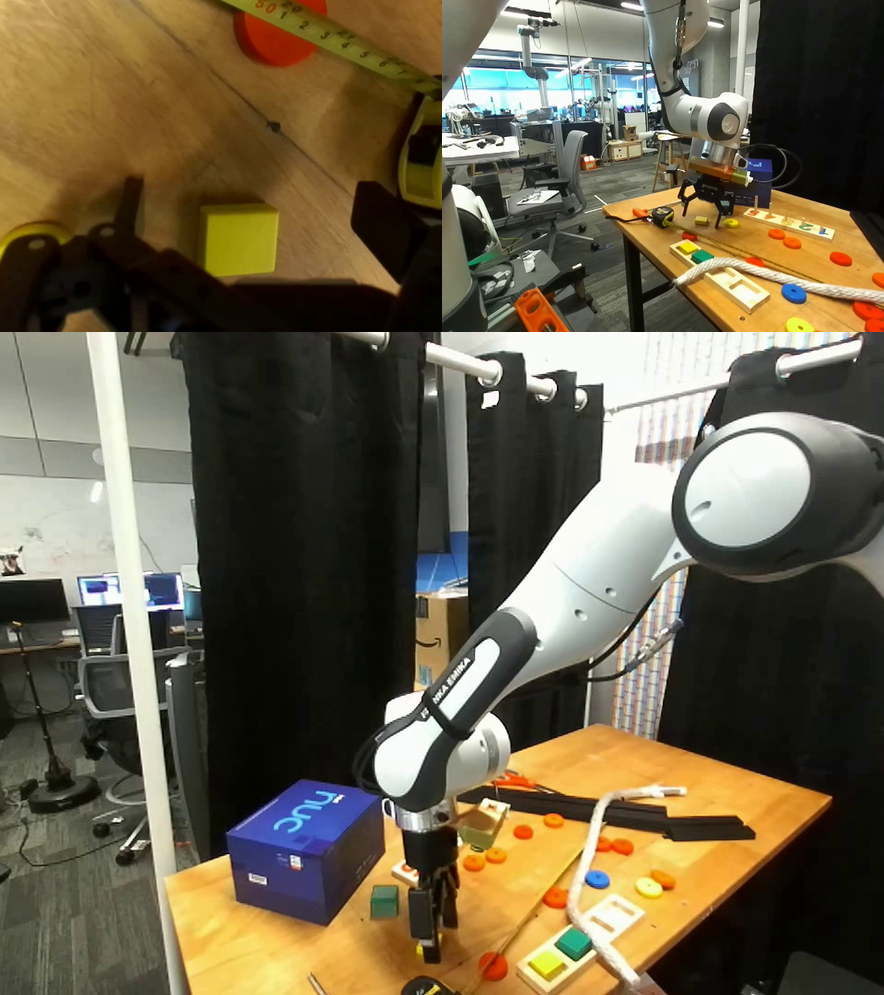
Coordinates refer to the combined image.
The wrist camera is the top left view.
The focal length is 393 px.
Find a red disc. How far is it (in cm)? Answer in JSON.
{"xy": [279, 42], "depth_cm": 15.3}
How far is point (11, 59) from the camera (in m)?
0.14
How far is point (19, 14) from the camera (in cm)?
13.9
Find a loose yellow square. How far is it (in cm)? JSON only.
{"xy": [241, 240], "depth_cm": 16.1}
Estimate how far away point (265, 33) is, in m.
0.15
